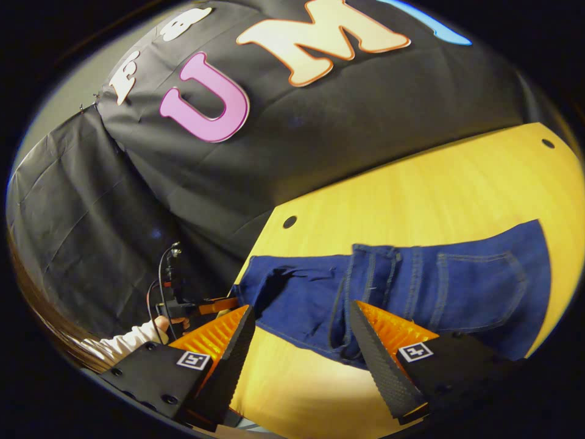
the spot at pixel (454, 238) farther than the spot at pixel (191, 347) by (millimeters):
163
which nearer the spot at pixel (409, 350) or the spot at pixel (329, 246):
spot at pixel (409, 350)
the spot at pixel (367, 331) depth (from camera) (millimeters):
94
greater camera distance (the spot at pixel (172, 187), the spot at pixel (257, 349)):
spot at pixel (172, 187)
